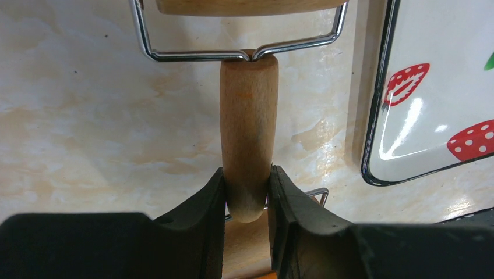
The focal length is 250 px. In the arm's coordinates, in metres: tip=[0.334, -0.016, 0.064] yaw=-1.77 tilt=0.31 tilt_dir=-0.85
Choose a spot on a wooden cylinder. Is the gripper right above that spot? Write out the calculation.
Wooden cylinder: at (247, 78)
Where the gripper would land: (251, 172)
Offset right in the picture ≈ -0.004 m
Offset up in the picture ≈ 0.067 m
Picture right, in the arm's axes = (cos(yaw), sin(yaw)) = (cos(-1.77), sin(-1.77)) = (-0.198, -0.980)
Picture up, in the arm's axes = (-sin(yaw), cos(yaw)) = (0.980, -0.198)
Move = offset right * picture right + offset up * picture up = -0.004 * (-0.198, -0.980) + 0.067 * (0.980, -0.198) = (0.066, -0.009) m
Goal = tip + move = (0.334, -0.016) + (0.066, -0.009) = (0.400, -0.025) m
Distance to move = sqrt(0.066^2 + (-0.009)^2) = 0.067 m
Lined up (within 0.02 m)? 0.067 >= 0.02, so no
